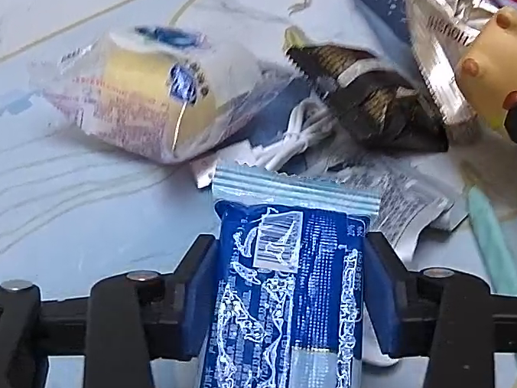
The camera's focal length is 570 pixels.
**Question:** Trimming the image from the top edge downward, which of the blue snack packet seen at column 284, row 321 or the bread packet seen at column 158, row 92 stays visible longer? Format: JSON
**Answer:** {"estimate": "the blue snack packet"}

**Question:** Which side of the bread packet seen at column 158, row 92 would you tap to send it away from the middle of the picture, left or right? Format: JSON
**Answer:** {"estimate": "right"}

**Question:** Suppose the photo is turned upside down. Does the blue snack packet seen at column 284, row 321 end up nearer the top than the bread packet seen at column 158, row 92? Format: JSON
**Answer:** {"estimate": "yes"}

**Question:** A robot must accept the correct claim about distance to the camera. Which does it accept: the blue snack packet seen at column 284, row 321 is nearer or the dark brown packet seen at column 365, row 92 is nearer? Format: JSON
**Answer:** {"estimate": "the blue snack packet is nearer"}

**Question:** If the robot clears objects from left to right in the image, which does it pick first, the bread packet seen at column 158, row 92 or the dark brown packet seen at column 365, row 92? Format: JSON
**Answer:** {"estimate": "the bread packet"}

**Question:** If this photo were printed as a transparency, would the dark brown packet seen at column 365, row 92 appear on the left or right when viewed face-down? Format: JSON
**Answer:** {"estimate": "left"}

